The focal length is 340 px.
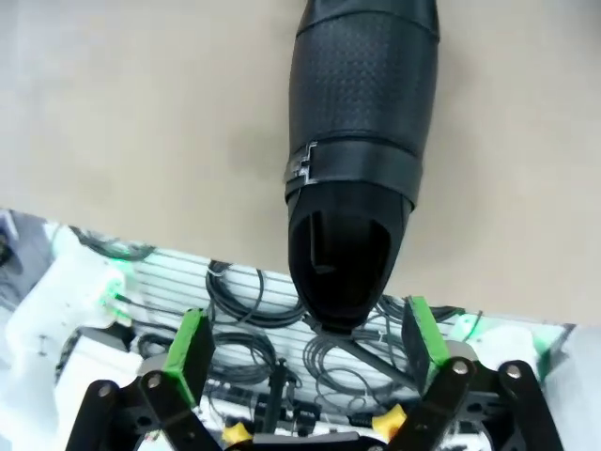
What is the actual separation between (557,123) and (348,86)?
0.18 m

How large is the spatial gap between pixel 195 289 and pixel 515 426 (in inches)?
23.07

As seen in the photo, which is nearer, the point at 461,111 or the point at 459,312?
the point at 461,111

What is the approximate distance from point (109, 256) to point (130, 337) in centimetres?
26.5

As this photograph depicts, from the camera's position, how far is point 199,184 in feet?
0.96

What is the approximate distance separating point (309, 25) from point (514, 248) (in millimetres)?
253

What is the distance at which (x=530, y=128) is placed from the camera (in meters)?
0.21

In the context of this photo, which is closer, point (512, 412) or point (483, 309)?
point (512, 412)

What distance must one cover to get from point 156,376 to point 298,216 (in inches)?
4.57

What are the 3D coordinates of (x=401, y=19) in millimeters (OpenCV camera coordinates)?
(55, -119, 157)

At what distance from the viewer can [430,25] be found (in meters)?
0.16

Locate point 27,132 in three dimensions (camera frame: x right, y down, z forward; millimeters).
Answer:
(-316, -117, 288)

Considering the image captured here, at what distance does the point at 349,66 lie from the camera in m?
0.17

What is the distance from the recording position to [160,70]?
0.768 feet

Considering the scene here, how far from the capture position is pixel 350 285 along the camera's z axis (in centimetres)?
21.1

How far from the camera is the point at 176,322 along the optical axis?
667 millimetres

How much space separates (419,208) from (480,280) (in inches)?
4.18

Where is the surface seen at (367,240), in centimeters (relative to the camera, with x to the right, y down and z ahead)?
(3.9, 0.3, 19.7)

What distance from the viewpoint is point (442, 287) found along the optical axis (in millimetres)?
311

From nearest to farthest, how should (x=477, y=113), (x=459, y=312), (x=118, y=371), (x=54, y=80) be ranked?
1. (x=477, y=113)
2. (x=54, y=80)
3. (x=459, y=312)
4. (x=118, y=371)

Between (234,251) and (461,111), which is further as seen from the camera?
(234,251)

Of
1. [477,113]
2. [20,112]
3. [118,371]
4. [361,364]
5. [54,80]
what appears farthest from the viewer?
[118,371]

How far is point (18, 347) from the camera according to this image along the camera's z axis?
372 mm
